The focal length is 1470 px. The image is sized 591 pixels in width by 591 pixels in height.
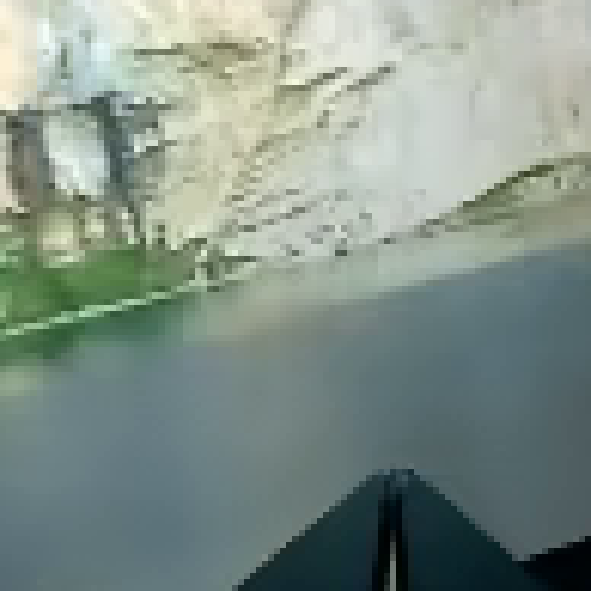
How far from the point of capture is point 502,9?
1.352 feet

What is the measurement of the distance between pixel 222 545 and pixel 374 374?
63 millimetres

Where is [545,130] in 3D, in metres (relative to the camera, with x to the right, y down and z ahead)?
(0.072, -0.047, 0.417)

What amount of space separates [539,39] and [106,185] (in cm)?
12.9

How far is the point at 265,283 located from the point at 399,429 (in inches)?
2.26

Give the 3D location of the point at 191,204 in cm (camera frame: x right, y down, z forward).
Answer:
(-2.8, -2.5, 39.8)

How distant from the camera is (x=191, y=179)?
0.40m

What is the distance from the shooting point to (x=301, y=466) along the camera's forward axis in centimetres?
40.8

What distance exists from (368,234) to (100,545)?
0.368ft

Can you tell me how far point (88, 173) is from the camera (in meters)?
0.39

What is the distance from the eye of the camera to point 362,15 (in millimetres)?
404

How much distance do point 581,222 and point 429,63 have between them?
6.5cm

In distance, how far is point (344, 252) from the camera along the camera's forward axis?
1.343 feet

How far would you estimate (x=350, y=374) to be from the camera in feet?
1.35

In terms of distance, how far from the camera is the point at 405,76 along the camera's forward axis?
0.41m

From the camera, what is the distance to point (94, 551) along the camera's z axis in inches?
15.50

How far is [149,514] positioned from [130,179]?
0.296ft

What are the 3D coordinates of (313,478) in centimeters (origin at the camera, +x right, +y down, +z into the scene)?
(0.5, 5.1, 41.0)
